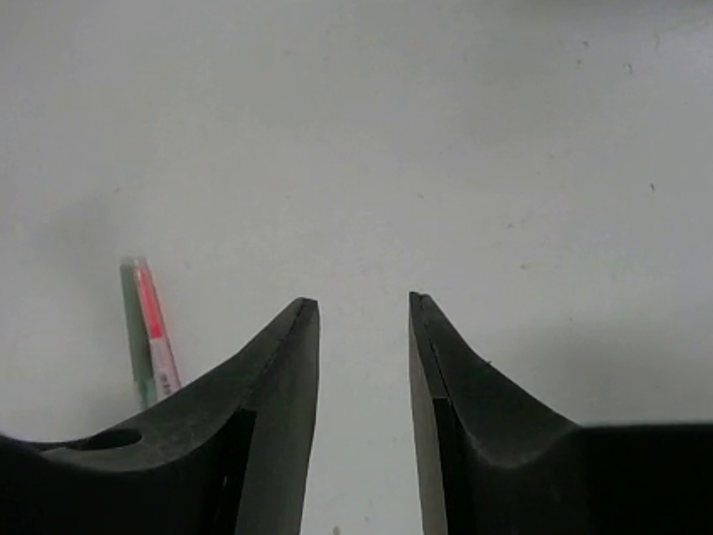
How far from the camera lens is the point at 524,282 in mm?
273

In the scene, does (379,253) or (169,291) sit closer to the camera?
(379,253)

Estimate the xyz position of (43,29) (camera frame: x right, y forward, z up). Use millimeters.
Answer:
(-223, 472, 169)

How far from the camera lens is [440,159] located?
0.947 ft

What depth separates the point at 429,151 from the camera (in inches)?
11.46

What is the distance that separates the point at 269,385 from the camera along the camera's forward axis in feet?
0.313

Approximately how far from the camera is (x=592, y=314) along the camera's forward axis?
0.257m

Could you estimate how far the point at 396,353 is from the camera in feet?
1.049

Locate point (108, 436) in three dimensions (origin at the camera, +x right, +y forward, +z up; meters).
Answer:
(-0.028, 0.078, -0.019)

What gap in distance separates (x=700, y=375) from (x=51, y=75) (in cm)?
45.0

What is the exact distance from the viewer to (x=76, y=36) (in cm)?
44.7

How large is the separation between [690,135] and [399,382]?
16.9cm

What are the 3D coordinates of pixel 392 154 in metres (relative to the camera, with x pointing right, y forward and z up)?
(0.017, 0.304, 0.052)

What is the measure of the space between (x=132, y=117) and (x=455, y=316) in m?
0.251

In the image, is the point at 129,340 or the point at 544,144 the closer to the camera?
the point at 544,144

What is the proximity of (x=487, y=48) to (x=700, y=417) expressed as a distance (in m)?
0.163

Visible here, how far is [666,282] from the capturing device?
0.238 m

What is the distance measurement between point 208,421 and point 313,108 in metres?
0.264

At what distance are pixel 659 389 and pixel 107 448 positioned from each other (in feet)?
0.739

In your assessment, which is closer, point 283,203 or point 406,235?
point 406,235

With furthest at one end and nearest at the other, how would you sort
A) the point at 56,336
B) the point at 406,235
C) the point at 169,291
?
the point at 56,336 > the point at 169,291 > the point at 406,235

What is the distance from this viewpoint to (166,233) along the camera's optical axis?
41.6 centimetres

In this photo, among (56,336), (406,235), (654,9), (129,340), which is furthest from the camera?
(56,336)
